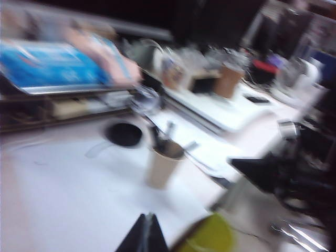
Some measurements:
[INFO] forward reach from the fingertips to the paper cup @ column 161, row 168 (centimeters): 31
